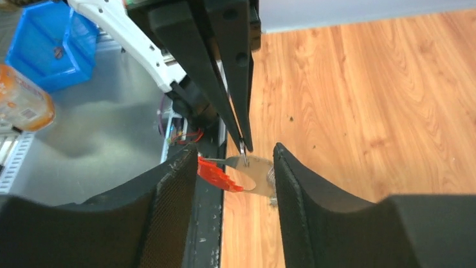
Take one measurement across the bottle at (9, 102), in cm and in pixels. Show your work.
Physical size ~ 9.7 cm
Opposite edges: (2, 118), (24, 76)
Apparent size = sqrt((24 - 2)**2 + (118 - 76)**2) = 47 px
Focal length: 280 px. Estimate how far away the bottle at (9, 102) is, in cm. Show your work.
Distance from the camera = focal length * physical size / apparent size = 280 * 9.7 / 47 = 57.8 cm
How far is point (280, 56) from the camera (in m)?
0.652
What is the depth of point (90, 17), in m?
0.410
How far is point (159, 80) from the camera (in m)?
0.455
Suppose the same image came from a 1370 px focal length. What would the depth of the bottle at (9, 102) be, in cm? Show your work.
Distance from the camera = focal length * physical size / apparent size = 1370 * 9.7 / 47 = 282.7 cm
